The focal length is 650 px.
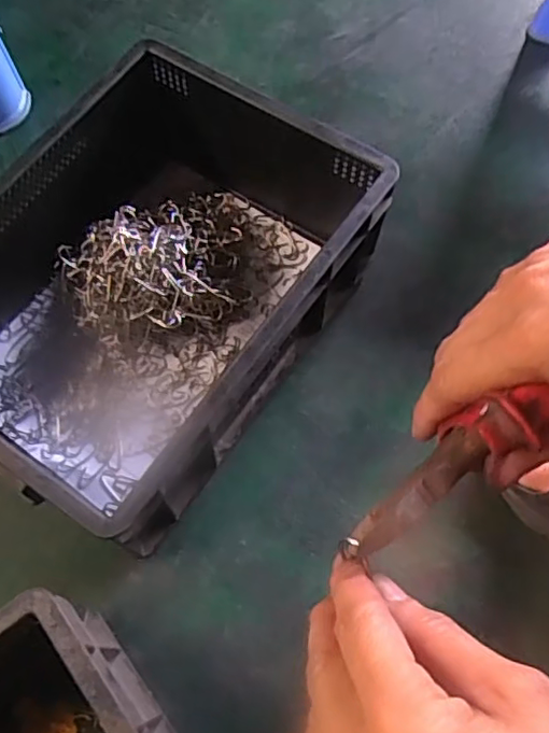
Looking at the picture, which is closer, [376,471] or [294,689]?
[294,689]

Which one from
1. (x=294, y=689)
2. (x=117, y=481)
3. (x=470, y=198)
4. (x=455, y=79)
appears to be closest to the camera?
(x=294, y=689)

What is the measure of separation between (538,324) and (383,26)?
59.6 cm

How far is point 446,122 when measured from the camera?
2.147 ft

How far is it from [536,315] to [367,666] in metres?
0.124

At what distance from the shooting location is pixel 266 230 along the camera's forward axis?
594mm

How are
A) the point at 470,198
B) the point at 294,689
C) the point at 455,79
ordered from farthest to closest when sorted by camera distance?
the point at 455,79 → the point at 470,198 → the point at 294,689

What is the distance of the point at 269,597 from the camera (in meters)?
0.464

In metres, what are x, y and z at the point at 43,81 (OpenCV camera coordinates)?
(-0.237, -0.290, 0.673)

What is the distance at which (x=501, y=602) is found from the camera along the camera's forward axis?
0.460 meters

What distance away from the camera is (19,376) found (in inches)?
21.17

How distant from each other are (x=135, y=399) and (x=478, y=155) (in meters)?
0.396

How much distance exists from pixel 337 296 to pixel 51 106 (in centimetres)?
35.8

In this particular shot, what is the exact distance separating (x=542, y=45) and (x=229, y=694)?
0.690 meters

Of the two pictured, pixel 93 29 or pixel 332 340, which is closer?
pixel 332 340

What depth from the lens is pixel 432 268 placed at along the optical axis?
581mm

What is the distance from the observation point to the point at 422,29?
27.54 inches

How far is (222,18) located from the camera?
0.711m

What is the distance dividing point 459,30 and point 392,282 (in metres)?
0.315

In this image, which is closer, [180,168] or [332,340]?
[332,340]

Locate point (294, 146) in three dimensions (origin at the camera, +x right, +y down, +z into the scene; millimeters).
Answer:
(17, -193, 591)

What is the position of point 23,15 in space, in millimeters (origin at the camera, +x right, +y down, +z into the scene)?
(-272, -376, 712)

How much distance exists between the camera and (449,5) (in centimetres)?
72.2
